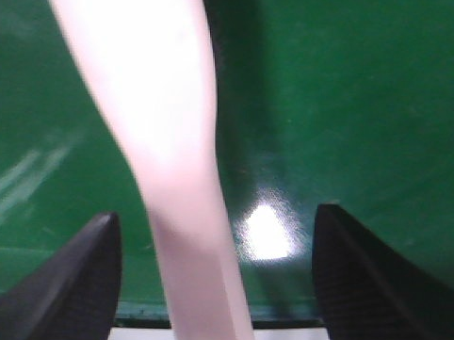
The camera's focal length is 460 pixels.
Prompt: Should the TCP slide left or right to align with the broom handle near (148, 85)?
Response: left

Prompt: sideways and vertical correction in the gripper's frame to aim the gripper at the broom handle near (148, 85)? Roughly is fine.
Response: 0.02m left / 0.04m up

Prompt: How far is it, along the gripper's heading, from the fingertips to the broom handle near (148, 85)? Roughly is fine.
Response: approx. 0.01m

